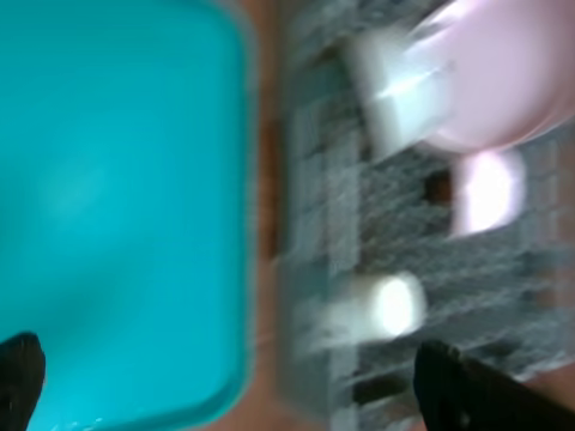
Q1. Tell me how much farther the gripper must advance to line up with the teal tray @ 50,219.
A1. About 22 centimetres

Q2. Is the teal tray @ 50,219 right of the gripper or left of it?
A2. Left

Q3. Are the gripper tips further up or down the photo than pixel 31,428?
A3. Up

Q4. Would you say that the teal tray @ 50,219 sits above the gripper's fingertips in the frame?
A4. Yes

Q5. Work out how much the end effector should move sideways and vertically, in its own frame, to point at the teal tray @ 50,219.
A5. Left by 15 centimetres, then down by 7 centimetres

